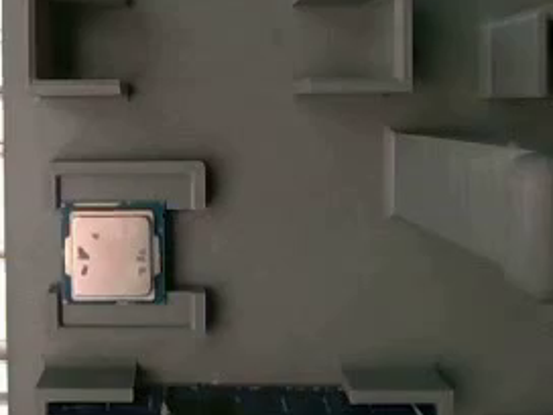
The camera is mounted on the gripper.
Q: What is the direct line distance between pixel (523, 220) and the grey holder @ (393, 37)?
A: 0.108 m
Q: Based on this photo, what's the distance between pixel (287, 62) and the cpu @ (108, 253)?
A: 0.095 m
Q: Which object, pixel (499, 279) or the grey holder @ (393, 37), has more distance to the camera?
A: pixel (499, 279)
